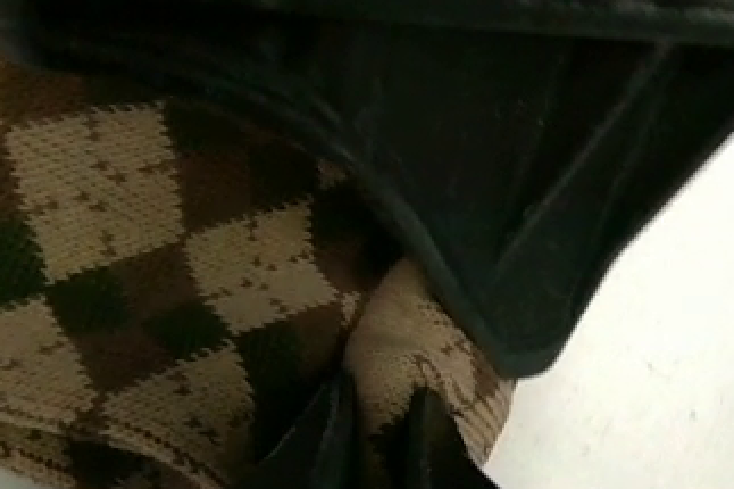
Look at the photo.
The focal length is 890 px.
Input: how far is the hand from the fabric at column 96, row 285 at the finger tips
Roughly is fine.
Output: ~2 inches
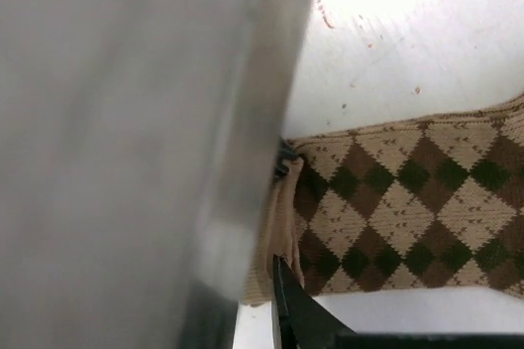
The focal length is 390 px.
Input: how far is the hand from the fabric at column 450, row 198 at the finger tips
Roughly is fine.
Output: ~3 inches
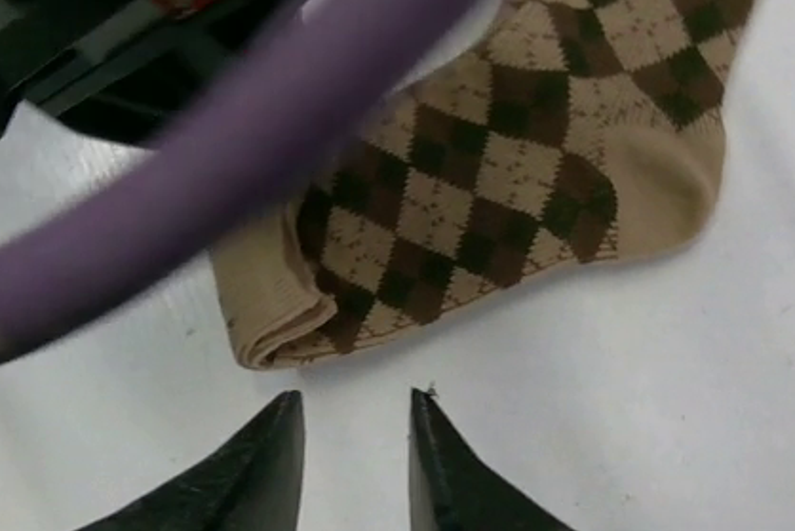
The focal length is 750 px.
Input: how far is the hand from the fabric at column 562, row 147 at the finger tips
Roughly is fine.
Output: ~6 inches
